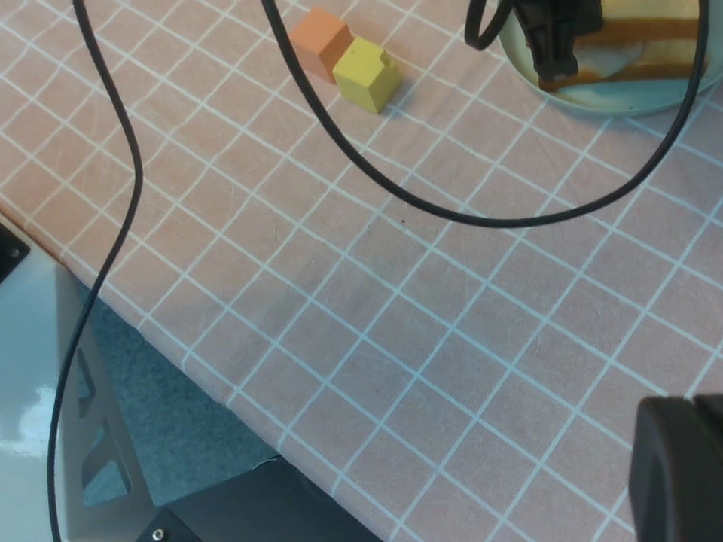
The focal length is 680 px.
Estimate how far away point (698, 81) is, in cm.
47.2
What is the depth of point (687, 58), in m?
0.478
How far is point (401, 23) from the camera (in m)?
0.568
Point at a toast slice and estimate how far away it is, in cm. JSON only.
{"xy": [659, 59], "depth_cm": 48.0}
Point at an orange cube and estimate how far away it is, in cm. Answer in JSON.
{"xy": [321, 36], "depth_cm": 53.4}
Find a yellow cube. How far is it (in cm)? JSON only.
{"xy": [367, 76], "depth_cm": 51.3}
